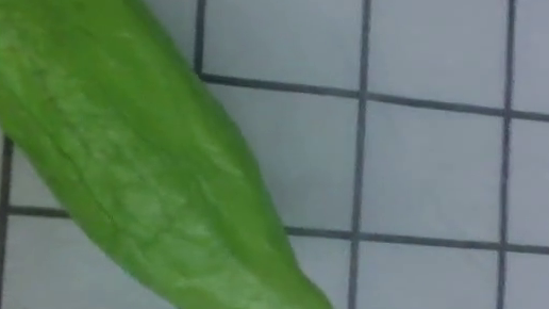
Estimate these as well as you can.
Operator: What's the camera depth reading for point 466,84, in centimetres?
Robot: 28.2 cm
Operator: What's the camera depth reading for point 71,196, in centimetres?
Robot: 21.6 cm
Operator: What's the camera depth reading for point 378,226, in centimetres?
Robot: 27.0 cm
Operator: What's the camera depth reading for point 455,236, in centimetres?
Robot: 27.7 cm
Operator: What's the camera depth reading for point 395,208, in centimetres?
Robot: 27.2 cm
Operator: What's the camera depth reading for point 423,61, in centimetres?
Robot: 27.8 cm
